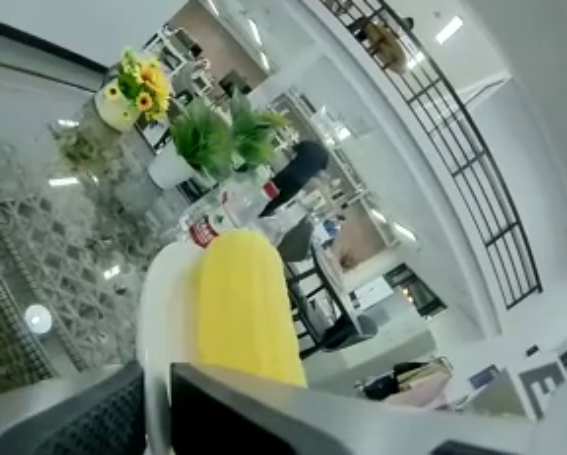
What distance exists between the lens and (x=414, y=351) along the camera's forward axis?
5414mm

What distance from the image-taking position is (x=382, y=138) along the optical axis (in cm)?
477.2

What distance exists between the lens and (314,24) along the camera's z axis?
4.33 meters

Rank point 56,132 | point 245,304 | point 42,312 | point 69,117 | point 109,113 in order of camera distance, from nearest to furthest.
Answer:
point 245,304 → point 42,312 → point 56,132 → point 69,117 → point 109,113

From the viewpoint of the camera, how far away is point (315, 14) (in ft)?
14.04

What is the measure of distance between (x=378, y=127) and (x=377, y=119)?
12.3cm

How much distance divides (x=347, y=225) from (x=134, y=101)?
499.2 cm

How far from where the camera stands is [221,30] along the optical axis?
4584mm

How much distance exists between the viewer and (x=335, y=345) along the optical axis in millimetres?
2333

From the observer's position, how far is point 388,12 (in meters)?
4.42

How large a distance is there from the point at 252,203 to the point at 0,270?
449mm

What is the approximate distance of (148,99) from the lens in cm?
53.9

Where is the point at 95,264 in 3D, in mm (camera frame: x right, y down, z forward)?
(-250, 55, 347)

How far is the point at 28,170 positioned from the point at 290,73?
16.032 feet

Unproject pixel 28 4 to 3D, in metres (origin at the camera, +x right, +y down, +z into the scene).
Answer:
(-1.562, -1.611, 1.222)

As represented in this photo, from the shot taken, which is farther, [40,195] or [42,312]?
[40,195]

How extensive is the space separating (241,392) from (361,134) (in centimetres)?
511.9

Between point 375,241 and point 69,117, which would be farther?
point 375,241

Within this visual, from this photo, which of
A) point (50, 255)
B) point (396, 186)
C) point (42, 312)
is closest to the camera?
point (42, 312)

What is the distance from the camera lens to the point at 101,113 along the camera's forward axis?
0.57 meters

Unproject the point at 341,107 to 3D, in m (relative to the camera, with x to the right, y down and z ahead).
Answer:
(0.969, -1.817, 4.713)

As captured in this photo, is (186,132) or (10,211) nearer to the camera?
(10,211)

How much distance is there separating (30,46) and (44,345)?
102.74 inches
